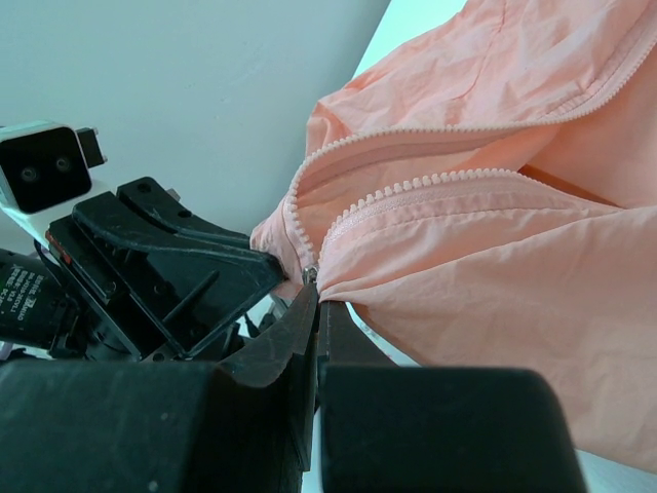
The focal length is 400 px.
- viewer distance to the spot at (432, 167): 19.2cm.
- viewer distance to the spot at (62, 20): 53.0cm.
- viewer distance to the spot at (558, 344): 14.7cm.
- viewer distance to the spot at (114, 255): 21.0cm.
